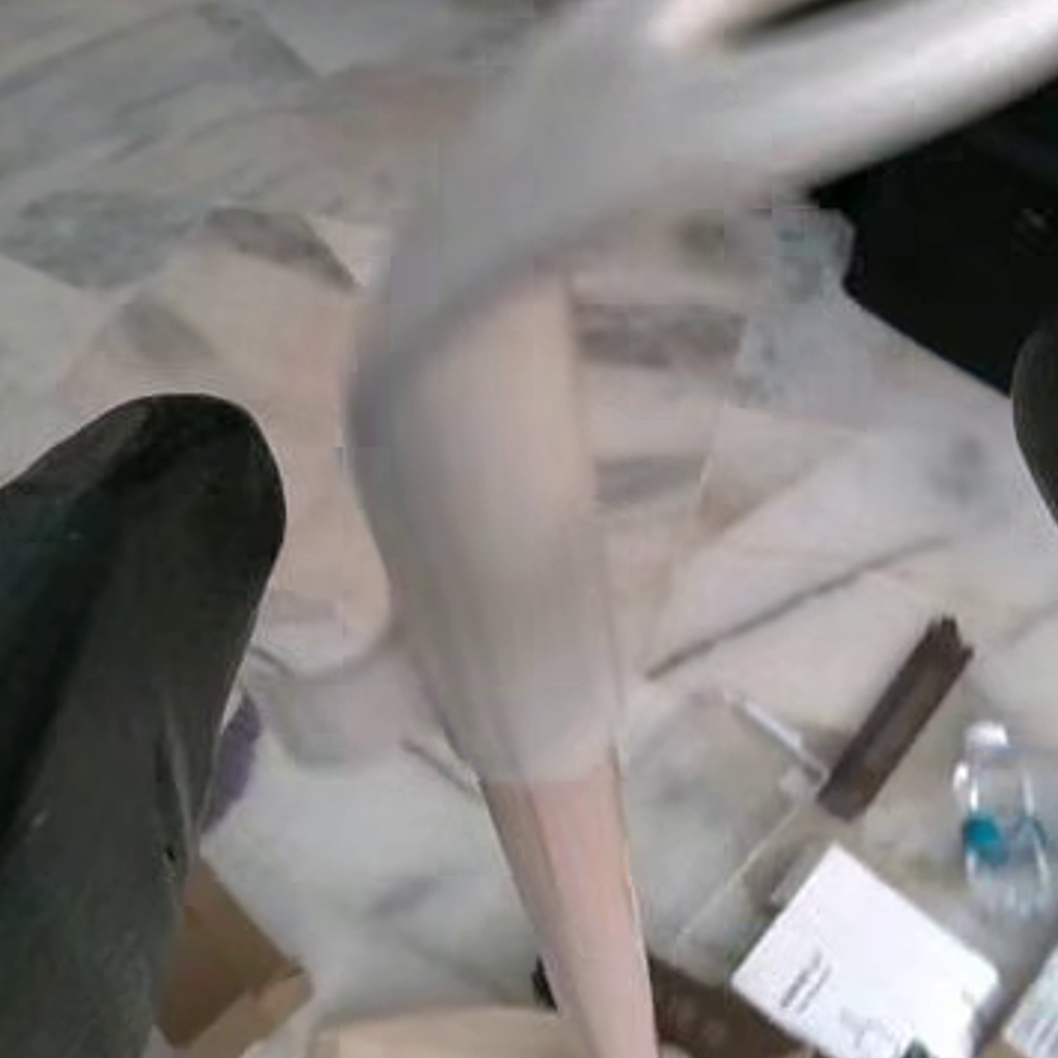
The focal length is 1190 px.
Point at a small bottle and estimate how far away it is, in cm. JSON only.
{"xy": [1005, 850], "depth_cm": 74.4}
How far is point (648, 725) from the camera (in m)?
0.851
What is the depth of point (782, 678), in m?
0.869
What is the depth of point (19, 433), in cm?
107.7
